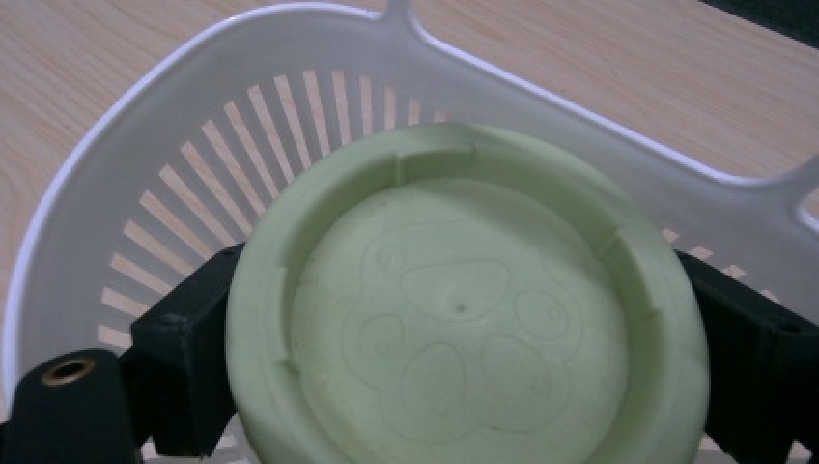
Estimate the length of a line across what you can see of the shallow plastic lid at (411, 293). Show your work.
Real size ≈ 7.8 cm
Edges: (230, 293), (692, 293)
Apparent size = 692 - 230 = 462 px
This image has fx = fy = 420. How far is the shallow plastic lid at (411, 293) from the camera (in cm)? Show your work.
Depth = focal length * real size / apparent size = 420 * 7.8 / 462 = 7.1 cm
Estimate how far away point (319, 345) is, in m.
0.073
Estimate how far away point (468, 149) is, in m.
0.085
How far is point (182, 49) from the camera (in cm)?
9.4
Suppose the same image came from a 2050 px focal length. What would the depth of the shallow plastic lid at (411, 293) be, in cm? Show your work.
Depth = focal length * real size / apparent size = 2050 * 7.8 / 462 = 34.6 cm
